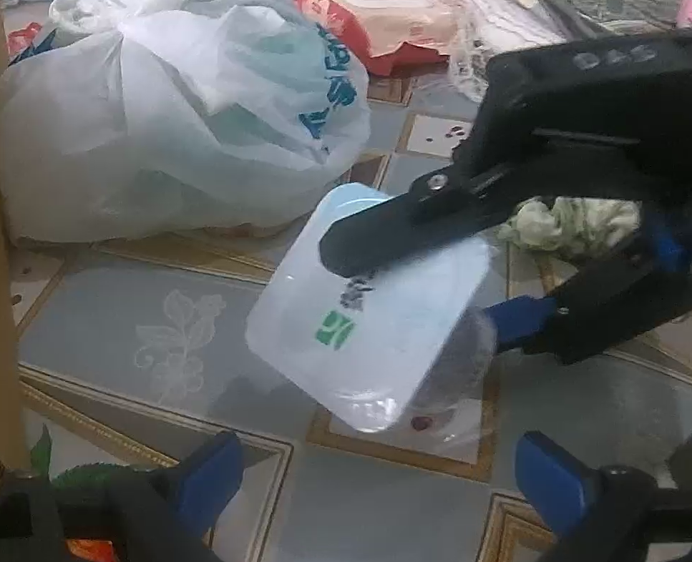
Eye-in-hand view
How far into the scene is pixel 411,437, counting from the camera in cm? Roughly is fine. Return JSON. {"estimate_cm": 18}
How far into the scene is pixel 159,463, counting from the camera in cm? Roughly is fine. Return JSON. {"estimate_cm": 17}
How far into the scene is pixel 363,440, counting from the camera in cm? Roughly is fine. Return JSON. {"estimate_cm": 18}
